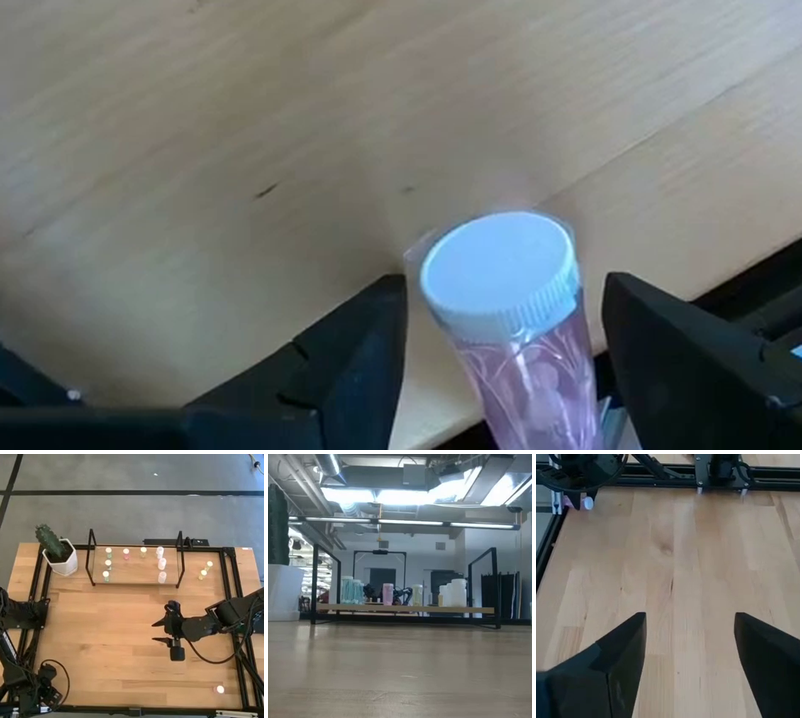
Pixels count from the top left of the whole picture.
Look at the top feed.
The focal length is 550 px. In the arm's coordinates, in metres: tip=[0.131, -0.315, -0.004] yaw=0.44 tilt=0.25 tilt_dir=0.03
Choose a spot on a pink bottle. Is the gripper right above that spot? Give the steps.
Pink bottle: pixel (539, 393)
Where the gripper would land: (496, 299)
Gap right in the picture ~ 0.007 m
Gap up in the picture ~ -0.016 m
Picture right, in the arm's axes = (cos(yaw), sin(yaw)) = (cos(0.44), sin(0.44)) = (0.905, 0.426)
Picture up, in the arm's axes = (-sin(yaw), cos(yaw)) = (-0.426, 0.905)
Move = gap right * picture right + gap up * picture up = 0.007 * (0.905, 0.426) + (-0.016) * (-0.426, 0.905) = (0.013, -0.011) m
Target = tip + move = (0.131, -0.315) + (0.013, -0.011) = (0.144, -0.326) m
Length of the move = sqrt(0.013**2 + (-0.011)**2) = 0.017 m
Lined up (within 0.02 m)? 0.017 < 0.02, so yes
